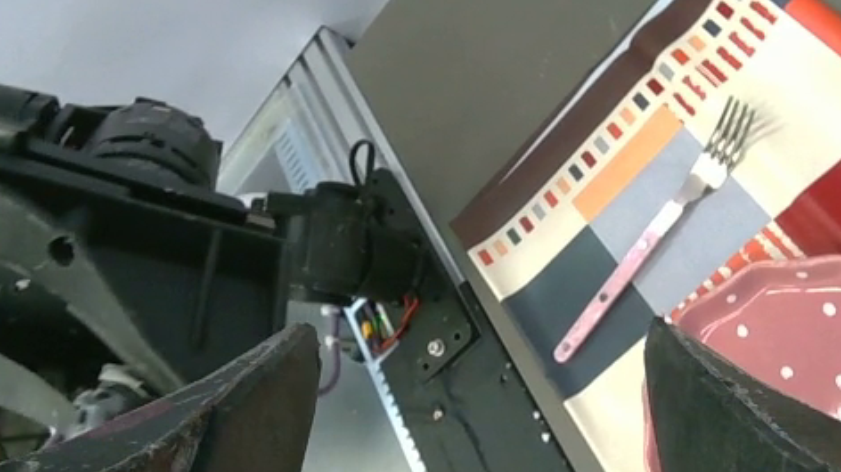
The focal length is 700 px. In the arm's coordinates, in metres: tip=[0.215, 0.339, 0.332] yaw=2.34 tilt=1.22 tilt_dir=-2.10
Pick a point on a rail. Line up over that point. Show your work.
Rail: pixel (465, 415)
Going straight down, the gripper lands at: (813, 397)
Error right in the picture ≈ -0.259 m
Error up in the picture ≈ -0.007 m
Picture right, in the arm's axes = (cos(yaw), sin(yaw)) = (cos(2.34), sin(2.34)) = (-0.696, 0.718)
Picture up, in the arm's axes = (-sin(yaw), cos(yaw)) = (-0.718, -0.696)
Move = error right * picture right + error up * picture up = -0.259 * (-0.696, 0.718) + (-0.007) * (-0.718, -0.696) = (0.185, -0.181) m
Target = tip + move = (0.215, 0.339) + (0.185, -0.181) = (0.400, 0.158) m
Distance to move = sqrt(0.185^2 + (-0.181)^2) = 0.259 m
Lined up before moving (within 0.02 m)? 0.259 >= 0.02, so no
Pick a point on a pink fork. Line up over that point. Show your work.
Pink fork: pixel (651, 246)
Going straight down, the gripper lands at: (813, 397)
Error right in the picture ≈ -0.092 m
Error up in the picture ≈ 0.102 m
Picture right, in the arm's axes = (cos(yaw), sin(yaw)) = (cos(2.34), sin(2.34)) = (-0.696, 0.718)
Picture up, in the arm's axes = (-sin(yaw), cos(yaw)) = (-0.718, -0.696)
Move = error right * picture right + error up * picture up = -0.092 * (-0.696, 0.718) + 0.102 * (-0.718, -0.696) = (-0.009, -0.137) m
Target = tip + move = (0.215, 0.339) + (-0.009, -0.137) = (0.206, 0.202) m
Distance to move = sqrt((-0.009)^2 + (-0.137)^2) = 0.137 m
Lined up before moving (within 0.02 m)? 0.137 >= 0.02, so no
